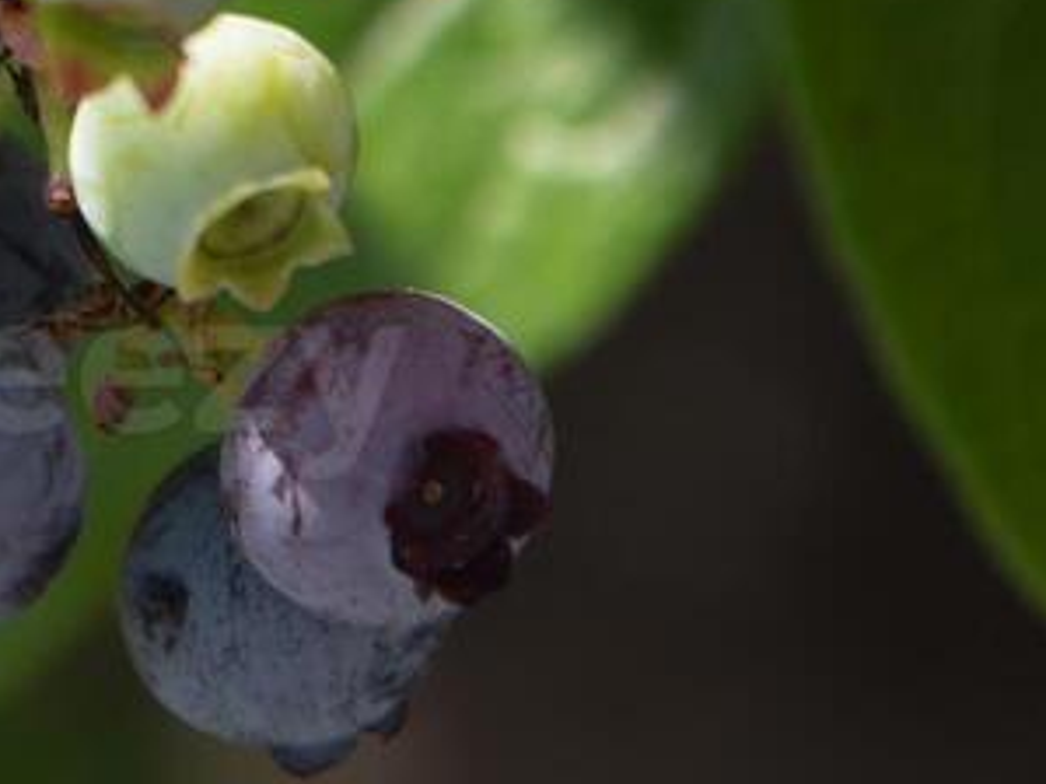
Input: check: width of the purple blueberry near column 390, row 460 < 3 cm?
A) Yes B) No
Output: A
